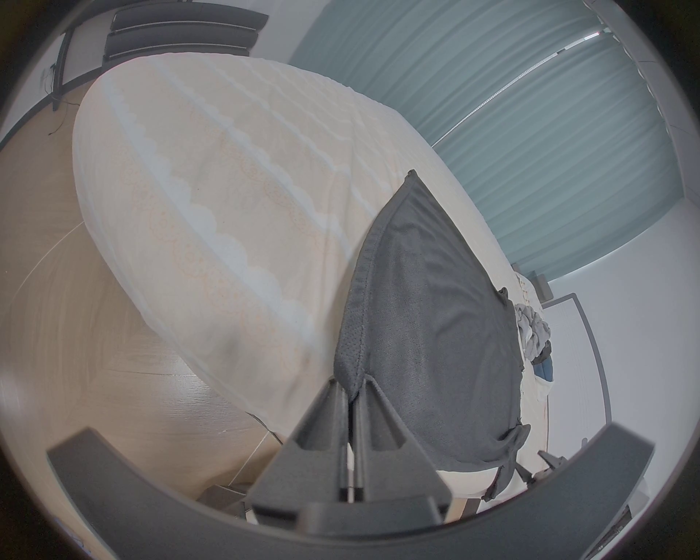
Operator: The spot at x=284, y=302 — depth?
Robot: approx. 4.3 in
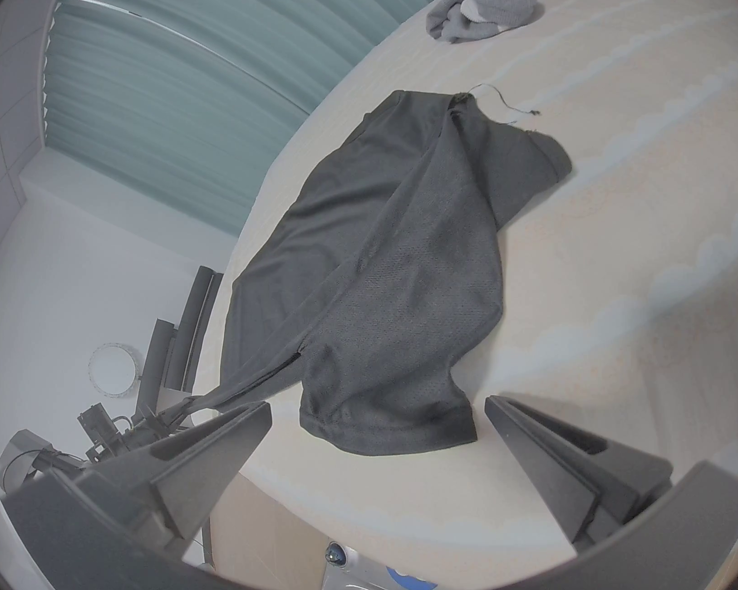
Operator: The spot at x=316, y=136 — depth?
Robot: approx. 23.3 in
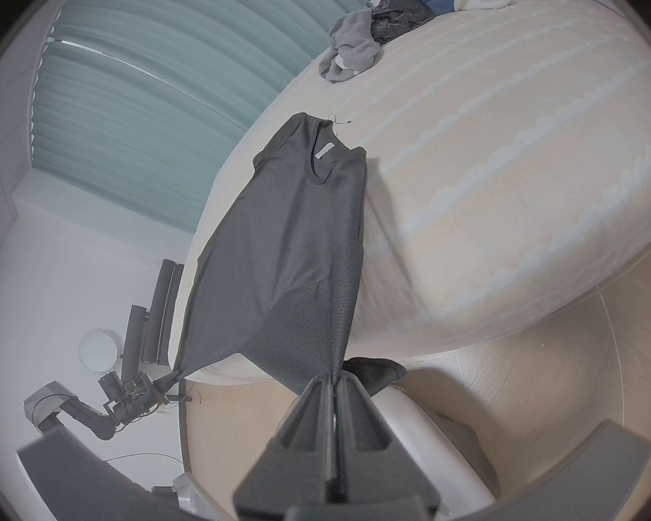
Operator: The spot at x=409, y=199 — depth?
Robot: approx. 6.3 in
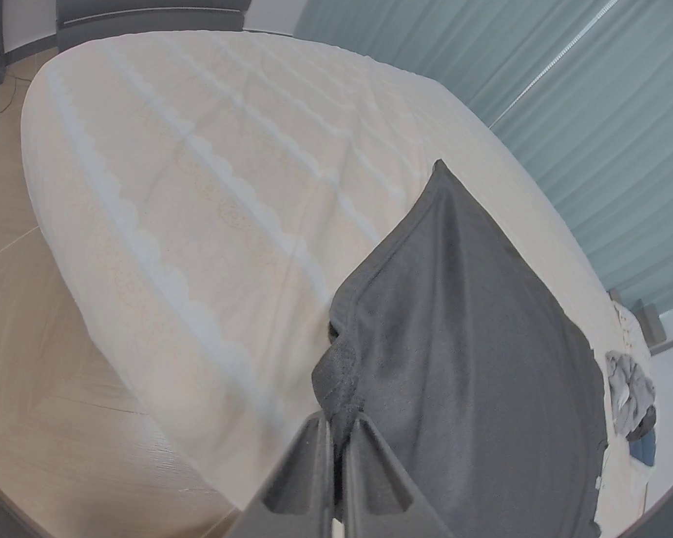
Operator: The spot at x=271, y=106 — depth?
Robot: approx. 9.7 in
